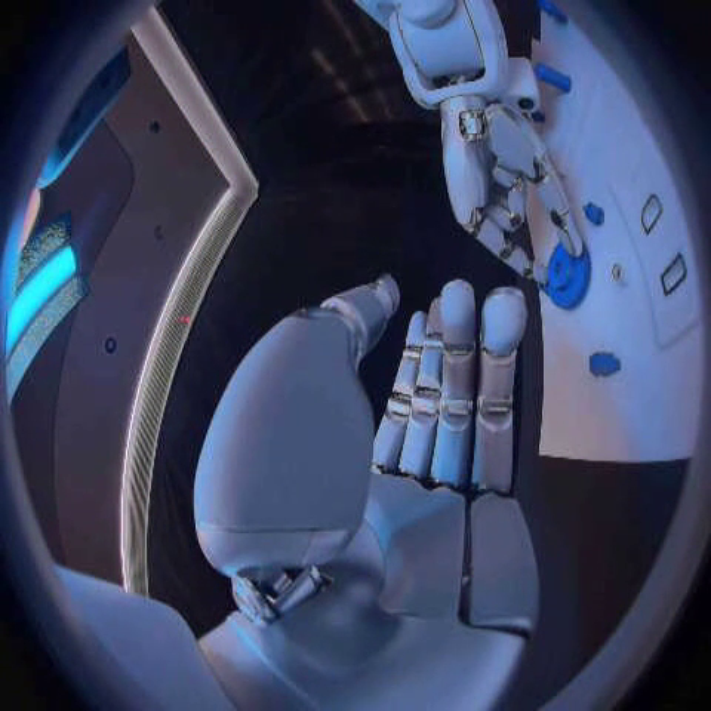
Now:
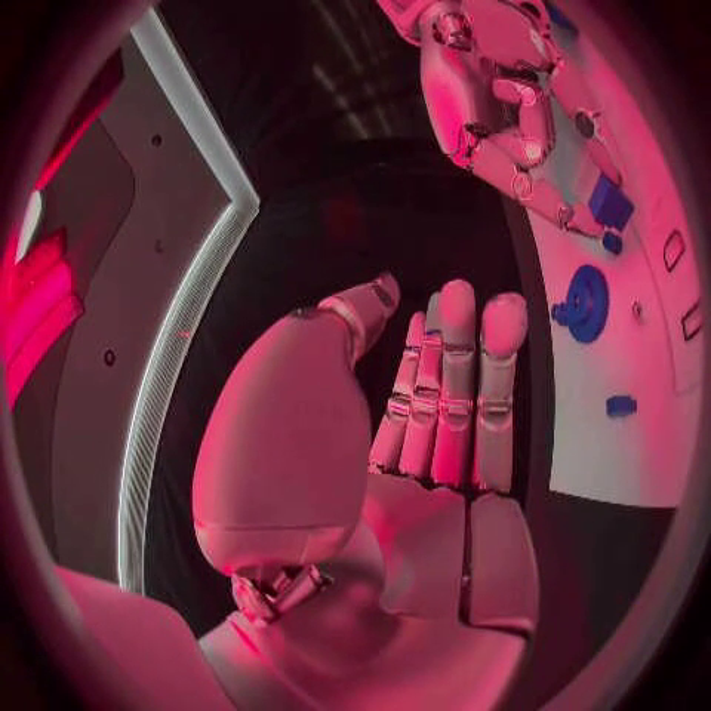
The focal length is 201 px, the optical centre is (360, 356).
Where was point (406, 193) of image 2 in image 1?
[406, 177]
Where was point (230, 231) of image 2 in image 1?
[229, 216]
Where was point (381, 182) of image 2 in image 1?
[381, 166]
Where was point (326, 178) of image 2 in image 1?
[326, 162]
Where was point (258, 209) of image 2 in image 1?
[257, 193]
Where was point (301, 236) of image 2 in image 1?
[300, 219]
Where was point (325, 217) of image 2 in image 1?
[324, 200]
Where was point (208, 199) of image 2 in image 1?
[206, 184]
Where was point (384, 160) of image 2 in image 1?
[384, 144]
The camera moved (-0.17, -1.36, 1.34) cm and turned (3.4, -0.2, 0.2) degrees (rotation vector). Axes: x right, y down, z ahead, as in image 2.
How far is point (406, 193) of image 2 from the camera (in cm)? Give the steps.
Match in image 1: (406, 177)
Lens distortion: too large to triangulate
Estimated depth ~ 102.8 cm
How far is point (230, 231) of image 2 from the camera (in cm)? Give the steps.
Match in image 1: (229, 216)
Lens distortion: too large to triangulate
Estimated depth ~ 141.9 cm
